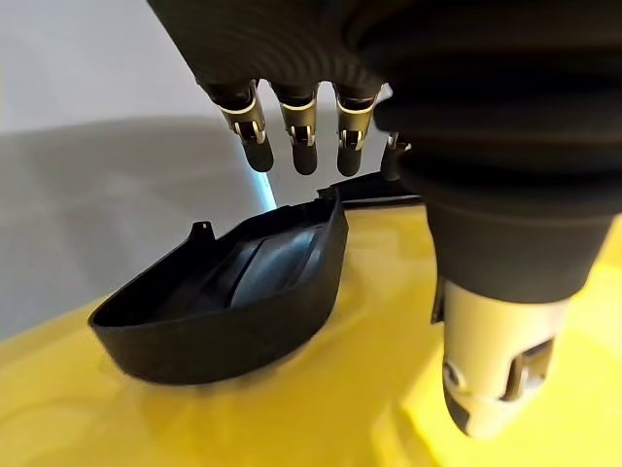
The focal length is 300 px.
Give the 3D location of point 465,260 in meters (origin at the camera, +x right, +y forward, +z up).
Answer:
(0.034, 0.070, -0.002)

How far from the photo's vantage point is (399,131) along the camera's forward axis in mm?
66

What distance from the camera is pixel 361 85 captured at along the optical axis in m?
0.106

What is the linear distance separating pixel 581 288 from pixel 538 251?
0.69 inches

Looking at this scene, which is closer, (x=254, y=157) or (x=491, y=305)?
(x=491, y=305)

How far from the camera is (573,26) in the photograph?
1.58 inches

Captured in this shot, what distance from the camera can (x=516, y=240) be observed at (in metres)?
0.061

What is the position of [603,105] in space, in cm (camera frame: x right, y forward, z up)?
(4.1, 4.4, 2.1)

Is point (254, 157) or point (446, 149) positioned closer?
point (446, 149)

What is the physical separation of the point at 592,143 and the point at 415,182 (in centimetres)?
3.0

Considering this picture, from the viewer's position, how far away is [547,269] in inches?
2.45

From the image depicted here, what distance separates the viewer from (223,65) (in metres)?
0.090

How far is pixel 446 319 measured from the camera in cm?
8.5

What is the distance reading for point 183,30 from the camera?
79 millimetres

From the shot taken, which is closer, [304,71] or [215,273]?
[304,71]

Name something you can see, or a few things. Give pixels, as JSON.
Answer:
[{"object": "hollow shell", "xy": [234, 291]}]

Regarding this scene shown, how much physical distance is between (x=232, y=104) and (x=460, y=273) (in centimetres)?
12.4
